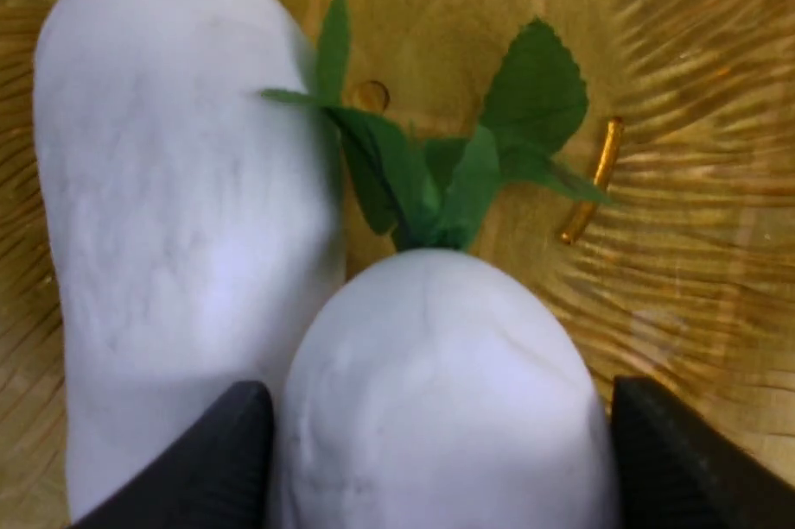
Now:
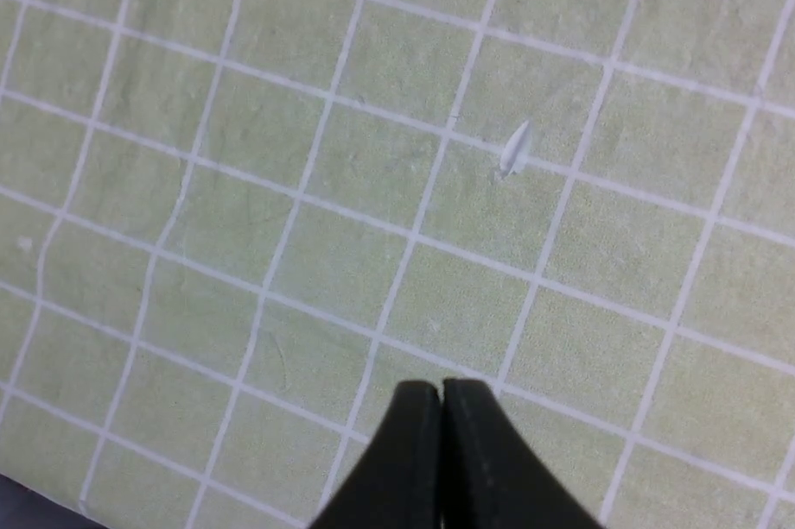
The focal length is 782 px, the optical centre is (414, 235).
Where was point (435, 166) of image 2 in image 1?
out of view
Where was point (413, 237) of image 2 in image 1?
out of view
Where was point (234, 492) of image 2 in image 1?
out of view
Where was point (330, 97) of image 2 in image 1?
out of view
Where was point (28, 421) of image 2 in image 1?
out of view
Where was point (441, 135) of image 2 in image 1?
out of view
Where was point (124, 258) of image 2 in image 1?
out of view
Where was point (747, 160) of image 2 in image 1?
out of view
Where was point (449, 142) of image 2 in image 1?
out of view
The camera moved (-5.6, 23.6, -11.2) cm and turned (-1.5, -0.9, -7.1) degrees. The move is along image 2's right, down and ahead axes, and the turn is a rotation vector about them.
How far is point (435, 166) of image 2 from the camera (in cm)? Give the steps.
In image 1: out of view, so can't triangulate
Estimated depth: about 29.6 cm
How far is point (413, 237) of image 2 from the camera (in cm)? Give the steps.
In image 1: out of view, so can't triangulate
Estimated depth: about 29.8 cm
